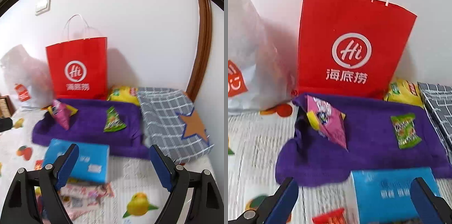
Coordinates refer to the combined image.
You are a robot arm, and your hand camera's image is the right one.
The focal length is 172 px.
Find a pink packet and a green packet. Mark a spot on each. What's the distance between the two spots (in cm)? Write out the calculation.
Pink packet: at (329, 122), depth ≈ 32.1 cm
Green packet: at (404, 132), depth ≈ 38.0 cm
Gap across the image ≈ 16.3 cm
Depth gap = 38.0 - 32.1 = 5.9 cm
Distance = √(gap across the image² + depth gap²) = √(16.3² + 5.9²) = 17.3 cm
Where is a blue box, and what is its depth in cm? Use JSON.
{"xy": [385, 199], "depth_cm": 23.7}
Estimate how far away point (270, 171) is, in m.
0.28
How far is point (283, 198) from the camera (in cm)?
8.6
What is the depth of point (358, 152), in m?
0.35
